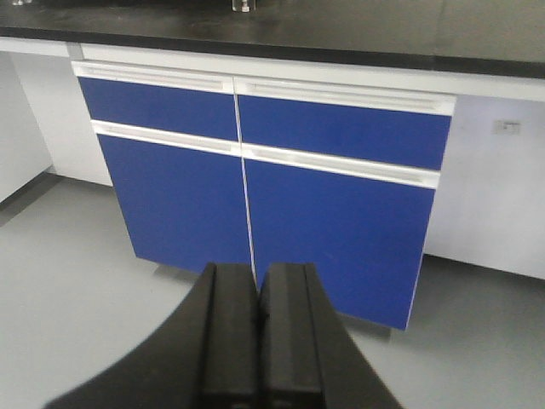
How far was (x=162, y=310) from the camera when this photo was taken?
1248 mm

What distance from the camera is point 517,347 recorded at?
1089mm

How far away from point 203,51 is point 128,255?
923 millimetres

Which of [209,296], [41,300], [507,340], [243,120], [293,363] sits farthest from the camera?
[41,300]

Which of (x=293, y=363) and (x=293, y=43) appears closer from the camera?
(x=293, y=363)

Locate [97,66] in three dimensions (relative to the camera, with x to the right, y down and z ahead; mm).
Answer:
(-356, -257, 914)

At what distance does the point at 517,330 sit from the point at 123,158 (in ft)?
3.596

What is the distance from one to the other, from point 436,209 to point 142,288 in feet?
2.999

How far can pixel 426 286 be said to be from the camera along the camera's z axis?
1.257m

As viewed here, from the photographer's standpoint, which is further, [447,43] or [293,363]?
[447,43]

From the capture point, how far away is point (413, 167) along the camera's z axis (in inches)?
28.87

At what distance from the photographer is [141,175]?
101.8cm

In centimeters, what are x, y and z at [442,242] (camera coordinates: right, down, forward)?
(54.7, 17.3, 128.7)

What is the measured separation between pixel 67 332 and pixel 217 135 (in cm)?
80.3

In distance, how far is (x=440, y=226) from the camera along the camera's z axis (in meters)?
1.249

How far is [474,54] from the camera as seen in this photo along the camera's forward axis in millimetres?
642

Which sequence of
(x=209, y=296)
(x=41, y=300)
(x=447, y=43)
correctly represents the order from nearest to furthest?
1. (x=209, y=296)
2. (x=447, y=43)
3. (x=41, y=300)

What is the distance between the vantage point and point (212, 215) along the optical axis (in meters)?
1.009

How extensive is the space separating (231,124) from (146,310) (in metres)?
0.718

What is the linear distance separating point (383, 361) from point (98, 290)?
2.927 ft

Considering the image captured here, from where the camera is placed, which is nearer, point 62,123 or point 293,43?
point 293,43

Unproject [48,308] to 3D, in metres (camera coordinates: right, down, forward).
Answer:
(-0.666, 0.382, 1.322)

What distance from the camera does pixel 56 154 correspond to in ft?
5.665
